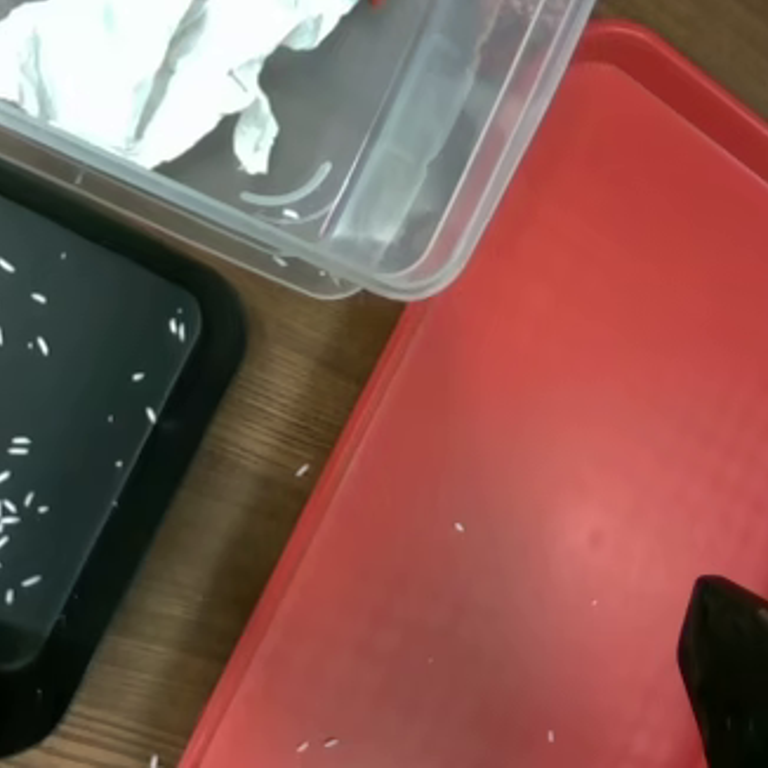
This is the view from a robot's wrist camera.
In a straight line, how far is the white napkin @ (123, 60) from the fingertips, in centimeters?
About 20.3 cm from the white napkin @ (123, 60).
